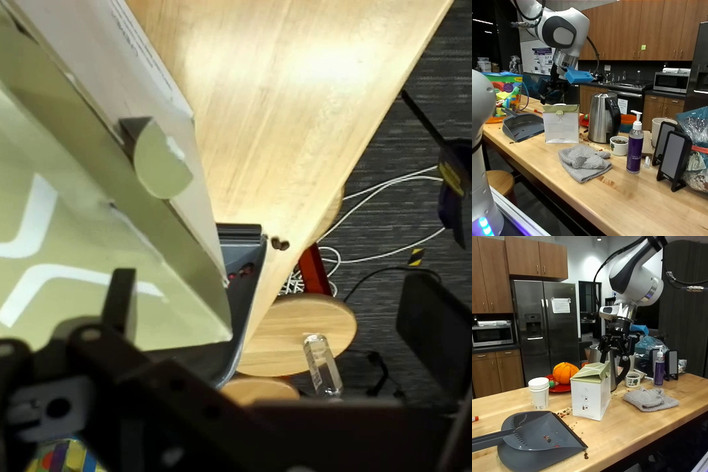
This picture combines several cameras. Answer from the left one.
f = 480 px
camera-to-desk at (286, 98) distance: 13.3 in
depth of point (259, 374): 49.9 in
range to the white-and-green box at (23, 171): 5.6 in
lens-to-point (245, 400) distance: 53.6 in
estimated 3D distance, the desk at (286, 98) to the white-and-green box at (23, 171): 9.1 in
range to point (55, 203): 6.1 in
